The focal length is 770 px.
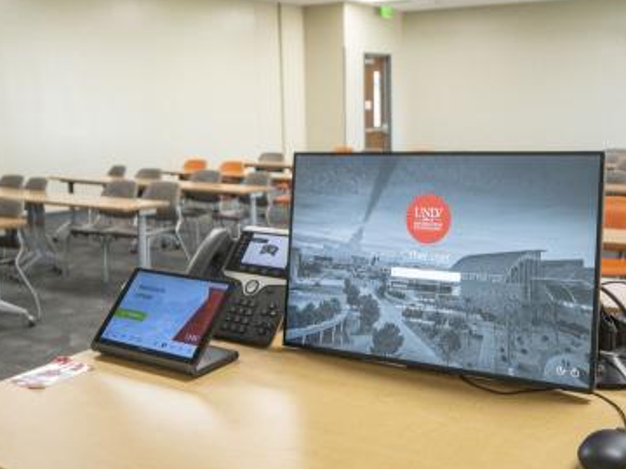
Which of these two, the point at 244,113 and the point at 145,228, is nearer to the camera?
the point at 145,228

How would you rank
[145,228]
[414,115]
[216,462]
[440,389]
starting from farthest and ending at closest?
1. [414,115]
2. [145,228]
3. [440,389]
4. [216,462]

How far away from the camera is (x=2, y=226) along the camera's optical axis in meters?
5.01

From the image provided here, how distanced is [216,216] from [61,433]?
6.91 metres

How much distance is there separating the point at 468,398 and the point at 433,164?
402 millimetres

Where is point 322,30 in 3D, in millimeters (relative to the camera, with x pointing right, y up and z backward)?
(190, 3321, -12403)

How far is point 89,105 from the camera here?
987cm

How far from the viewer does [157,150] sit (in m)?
10.7

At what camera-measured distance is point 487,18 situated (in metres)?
12.6

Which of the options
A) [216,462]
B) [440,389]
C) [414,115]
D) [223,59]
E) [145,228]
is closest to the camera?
[216,462]

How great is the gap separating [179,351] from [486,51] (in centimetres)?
1216

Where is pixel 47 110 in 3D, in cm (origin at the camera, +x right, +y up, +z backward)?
(-317, 151, -944)

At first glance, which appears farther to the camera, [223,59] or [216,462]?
[223,59]

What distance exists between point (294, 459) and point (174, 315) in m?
0.53

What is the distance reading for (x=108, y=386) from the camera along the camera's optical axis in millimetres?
1431

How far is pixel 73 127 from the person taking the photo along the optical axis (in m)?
9.74

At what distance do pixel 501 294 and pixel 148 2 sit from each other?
10063 millimetres

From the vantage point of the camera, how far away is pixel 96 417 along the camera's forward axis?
128 cm

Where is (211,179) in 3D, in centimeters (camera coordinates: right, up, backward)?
(-107, 59, -835)

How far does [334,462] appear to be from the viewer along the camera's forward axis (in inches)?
42.6

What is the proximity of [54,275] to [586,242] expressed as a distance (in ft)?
20.1

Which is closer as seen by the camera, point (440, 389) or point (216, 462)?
point (216, 462)

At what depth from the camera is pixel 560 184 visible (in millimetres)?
1176
